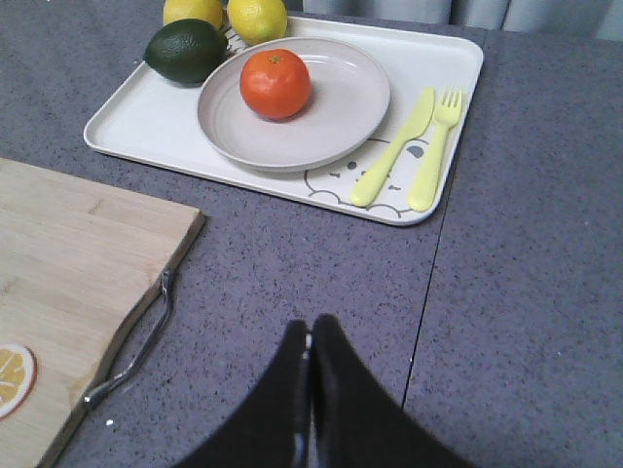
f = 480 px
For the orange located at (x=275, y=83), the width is 0.070 meters.
